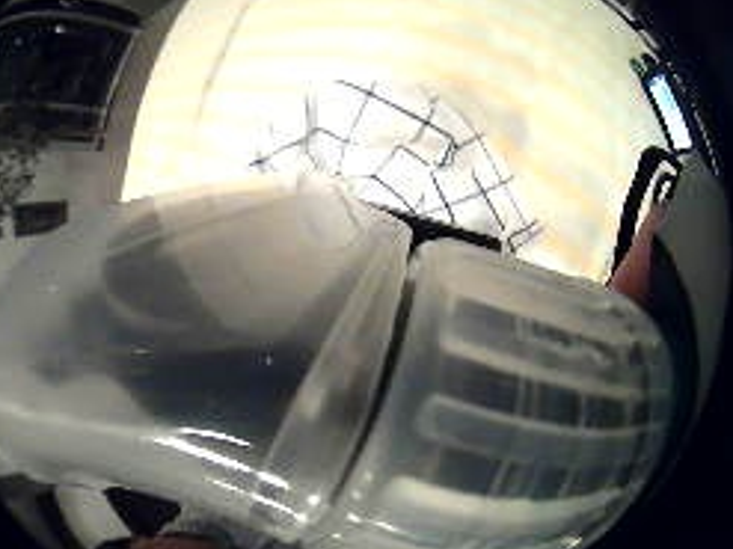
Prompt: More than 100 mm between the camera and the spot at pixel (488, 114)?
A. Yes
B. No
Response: A.

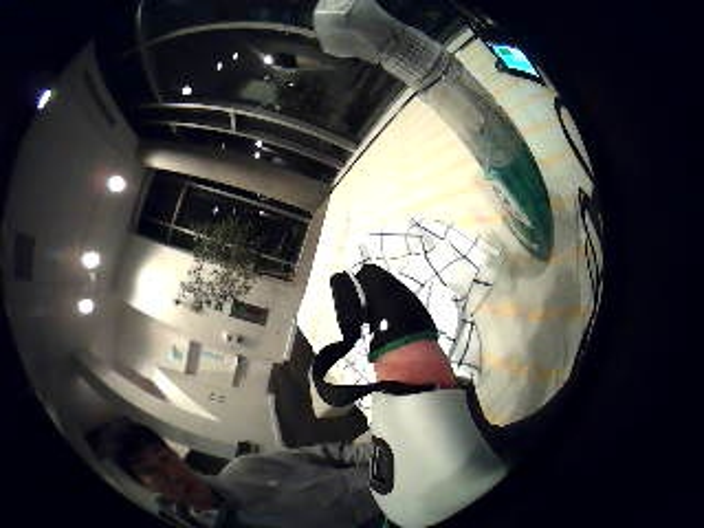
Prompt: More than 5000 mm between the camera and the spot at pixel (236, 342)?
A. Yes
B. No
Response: B.

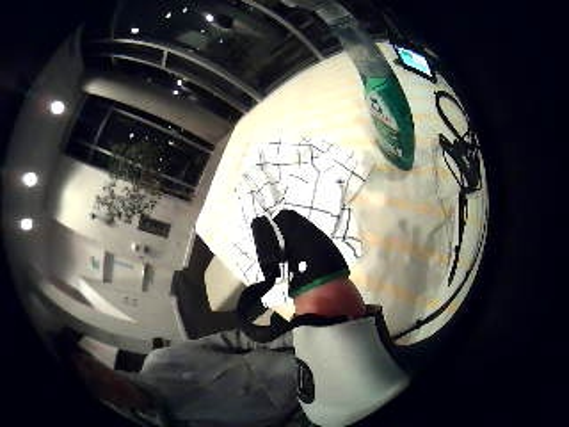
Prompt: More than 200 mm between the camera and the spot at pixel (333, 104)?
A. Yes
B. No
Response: A.

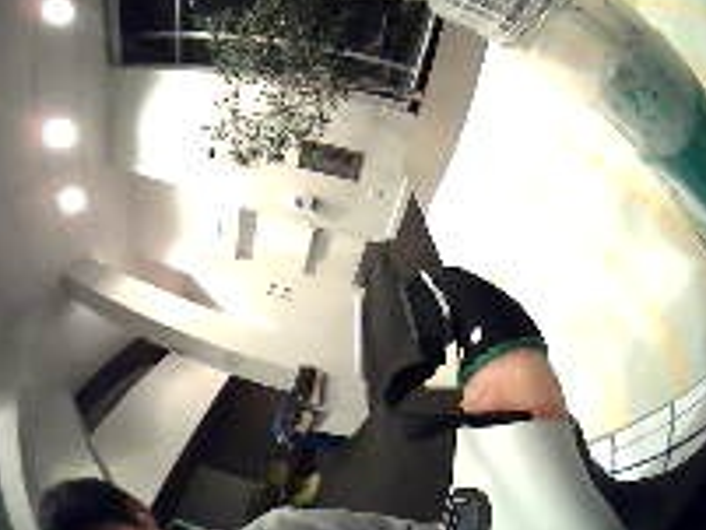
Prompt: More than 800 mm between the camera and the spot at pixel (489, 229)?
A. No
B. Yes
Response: A.

